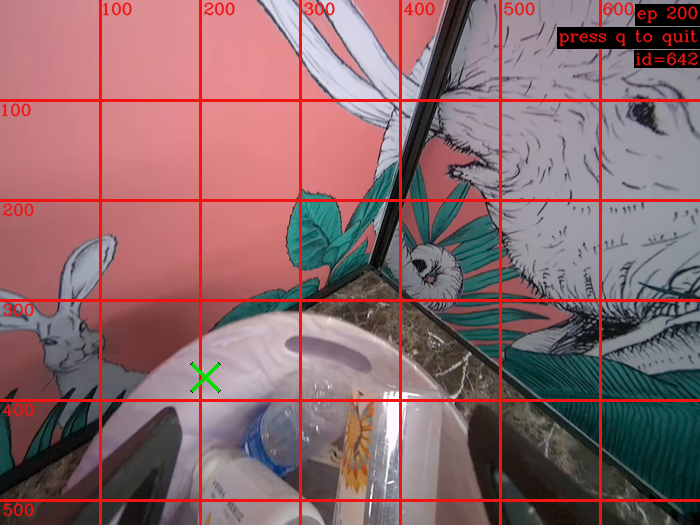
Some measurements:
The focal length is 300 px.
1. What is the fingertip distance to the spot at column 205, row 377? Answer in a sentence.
Distance from the claw tips to the spot at column 205, row 377 is estimated at 20 centimeters.
